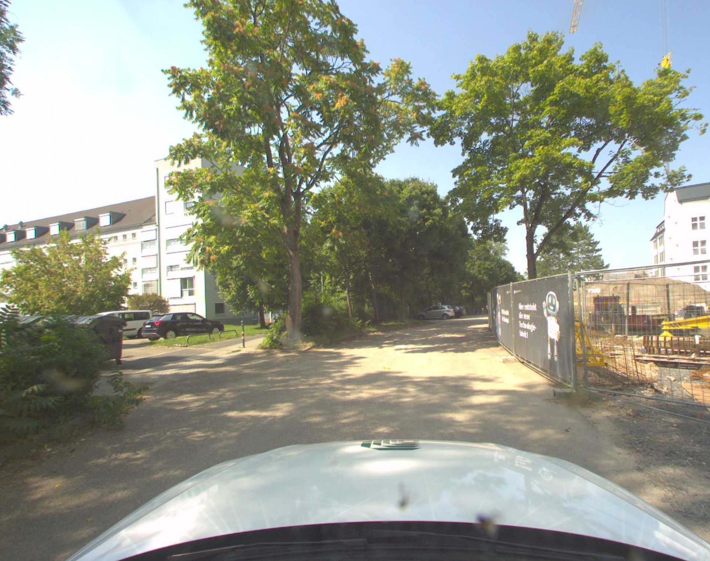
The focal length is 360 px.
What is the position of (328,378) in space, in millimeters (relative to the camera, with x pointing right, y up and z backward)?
(-548, -2130, -7783)

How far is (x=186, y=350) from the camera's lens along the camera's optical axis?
14.4m

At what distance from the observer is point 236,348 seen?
14155mm

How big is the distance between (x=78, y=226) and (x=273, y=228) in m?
54.0

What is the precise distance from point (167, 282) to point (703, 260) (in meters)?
48.3

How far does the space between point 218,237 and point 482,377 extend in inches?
425

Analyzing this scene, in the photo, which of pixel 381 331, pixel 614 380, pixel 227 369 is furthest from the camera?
pixel 381 331

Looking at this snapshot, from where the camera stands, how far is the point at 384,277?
2715cm

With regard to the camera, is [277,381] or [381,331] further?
[381,331]

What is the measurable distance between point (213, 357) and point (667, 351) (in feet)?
42.0

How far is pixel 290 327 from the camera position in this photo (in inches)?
520

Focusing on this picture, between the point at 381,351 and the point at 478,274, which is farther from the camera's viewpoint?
the point at 478,274

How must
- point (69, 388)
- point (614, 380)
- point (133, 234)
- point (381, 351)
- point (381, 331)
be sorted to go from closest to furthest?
point (69, 388)
point (614, 380)
point (381, 351)
point (381, 331)
point (133, 234)

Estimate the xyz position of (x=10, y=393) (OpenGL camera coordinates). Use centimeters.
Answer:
(-362, -119, -403)

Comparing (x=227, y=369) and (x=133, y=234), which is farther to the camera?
(x=133, y=234)

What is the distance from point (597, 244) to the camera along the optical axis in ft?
199

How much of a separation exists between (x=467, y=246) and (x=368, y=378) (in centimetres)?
2225

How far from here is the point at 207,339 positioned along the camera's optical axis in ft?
57.4

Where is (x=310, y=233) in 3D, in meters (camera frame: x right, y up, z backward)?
(-1.99, 2.15, -16.94)

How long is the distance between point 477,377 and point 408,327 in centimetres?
1594

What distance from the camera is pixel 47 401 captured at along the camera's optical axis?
14.1ft

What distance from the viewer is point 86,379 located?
16.7 ft

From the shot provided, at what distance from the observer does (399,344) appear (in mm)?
13305
